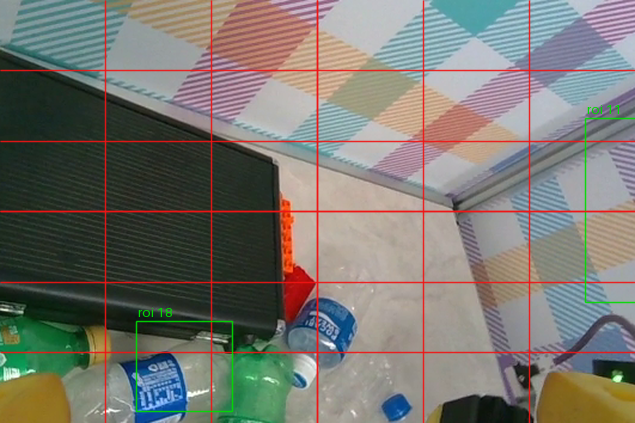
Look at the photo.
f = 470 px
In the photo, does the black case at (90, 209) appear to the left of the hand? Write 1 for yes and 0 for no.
1
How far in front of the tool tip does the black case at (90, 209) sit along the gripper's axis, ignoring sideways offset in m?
0.271
